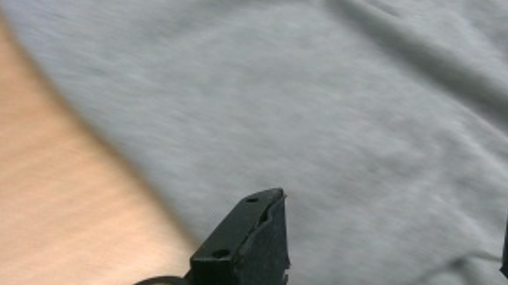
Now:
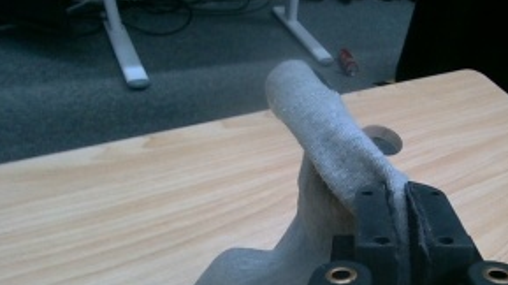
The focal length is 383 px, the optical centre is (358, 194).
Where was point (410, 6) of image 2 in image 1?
out of view
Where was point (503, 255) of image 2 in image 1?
out of view
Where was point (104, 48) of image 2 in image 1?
out of view
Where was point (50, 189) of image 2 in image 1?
out of view
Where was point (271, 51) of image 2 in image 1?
out of view
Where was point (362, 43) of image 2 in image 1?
out of view
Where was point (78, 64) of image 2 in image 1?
out of view
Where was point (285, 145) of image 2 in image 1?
out of view
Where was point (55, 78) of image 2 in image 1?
out of view
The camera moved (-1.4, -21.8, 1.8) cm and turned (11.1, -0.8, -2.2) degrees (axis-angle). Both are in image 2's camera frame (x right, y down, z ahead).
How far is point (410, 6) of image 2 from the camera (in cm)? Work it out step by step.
Match in image 1: out of view, so can't triangulate
Depth by eye ≈ 232.5 cm
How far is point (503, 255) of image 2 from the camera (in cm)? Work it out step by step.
Match in image 1: out of view, so can't triangulate
Depth by eye ≈ 35.2 cm
